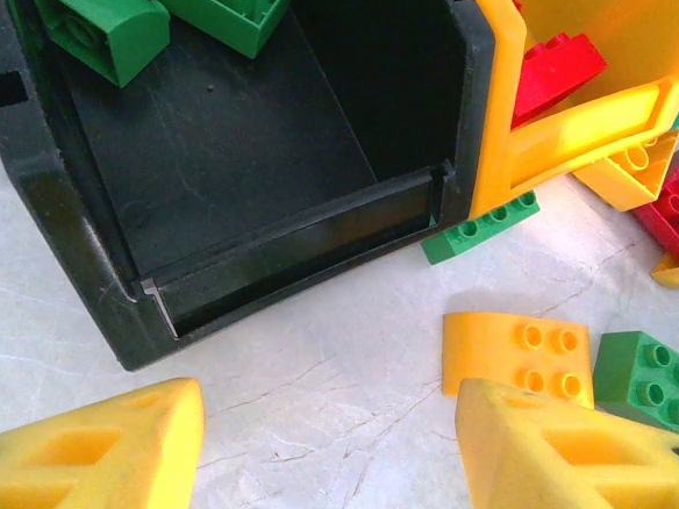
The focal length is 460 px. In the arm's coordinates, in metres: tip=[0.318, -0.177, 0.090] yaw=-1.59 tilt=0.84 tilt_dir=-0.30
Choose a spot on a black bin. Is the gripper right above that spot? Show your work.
Black bin: pixel (78, 219)
Where the gripper would land: (269, 399)
Gap right in the picture ≈ -0.052 m
Gap up in the picture ≈ 0.035 m
Picture right, in the arm's axes = (cos(yaw), sin(yaw)) = (cos(-1.59), sin(-1.59)) = (-0.019, -1.000)
Picture up, in the arm's axes = (-sin(yaw), cos(yaw)) = (1.000, -0.019)
Move = gap right * picture right + gap up * picture up = -0.052 * (-0.019, -1.000) + 0.035 * (1.000, -0.019) = (0.036, 0.051) m
Goal = tip + move = (0.318, -0.177) + (0.036, 0.051) = (0.354, -0.126) m
Length of the move = sqrt(0.036^2 + 0.051^2) = 0.062 m
Lined up (within 0.02 m)? 0.062 >= 0.02, so no
